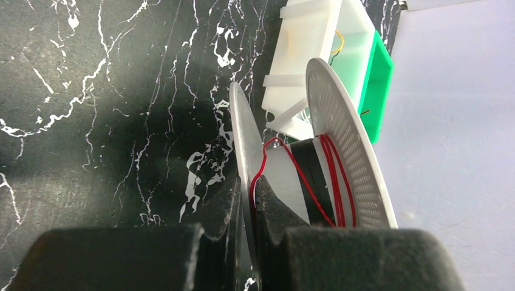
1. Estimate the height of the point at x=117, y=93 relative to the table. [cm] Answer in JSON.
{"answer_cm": 0.0}
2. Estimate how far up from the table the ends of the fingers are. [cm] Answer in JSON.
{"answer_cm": 12.1}
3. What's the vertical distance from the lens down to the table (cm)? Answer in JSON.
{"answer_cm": 21.8}
